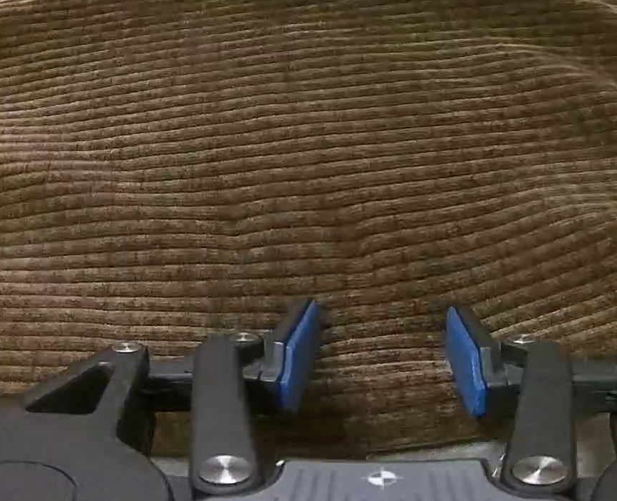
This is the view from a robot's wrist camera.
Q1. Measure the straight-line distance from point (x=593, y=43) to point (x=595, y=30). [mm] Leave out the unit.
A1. 8

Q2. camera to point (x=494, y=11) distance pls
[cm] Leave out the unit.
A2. 18.0

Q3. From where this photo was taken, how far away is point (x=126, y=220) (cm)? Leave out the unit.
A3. 15.7

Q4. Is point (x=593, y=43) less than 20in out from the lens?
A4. yep

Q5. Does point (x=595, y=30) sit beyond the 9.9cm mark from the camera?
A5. yep

